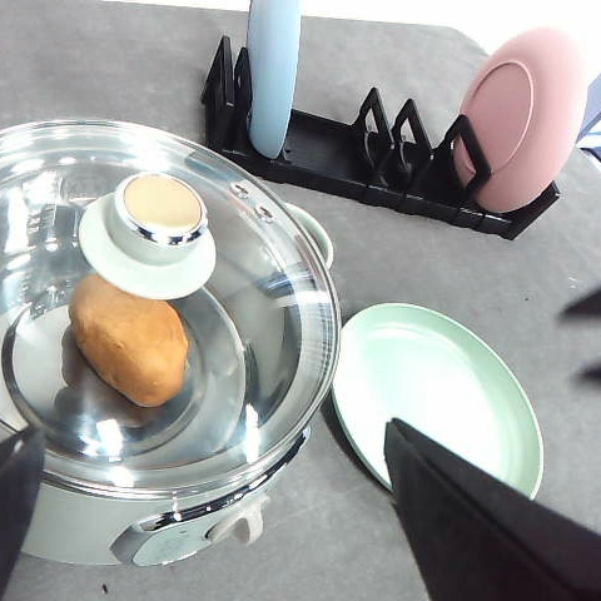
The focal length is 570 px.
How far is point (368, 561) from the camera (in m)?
0.41
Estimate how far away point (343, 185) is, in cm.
64.3
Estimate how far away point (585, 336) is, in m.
0.65
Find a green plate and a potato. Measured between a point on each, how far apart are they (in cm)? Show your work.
Green plate: pixel (413, 366), depth ~ 53.9 cm
Potato: pixel (129, 337), depth ~ 33.4 cm
Gap in the image plane ~ 23.9 cm
Depth gap = 53.9 - 33.4 = 20.5 cm
Distance = sqrt(gap in the image plane**2 + depth gap**2) = sqrt(23.9**2 + 20.5**2) = 31.5 cm
